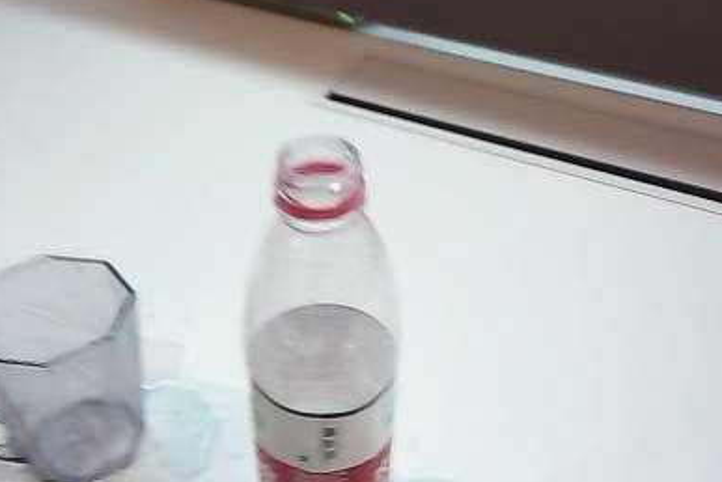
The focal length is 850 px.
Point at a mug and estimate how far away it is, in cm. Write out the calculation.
Location: (47, 326)
Edge pixels: (19, 265), (26, 462)
Size in the image = sqrt((26 - 19)^2 + (462 - 265)^2) = 197 px
Real size: about 10.1 cm
Depth = focal length * real size / size in the image = 850 * 10.1 / 197 = 43.6 cm
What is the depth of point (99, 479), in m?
0.458
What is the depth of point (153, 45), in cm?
86.2
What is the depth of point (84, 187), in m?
0.668
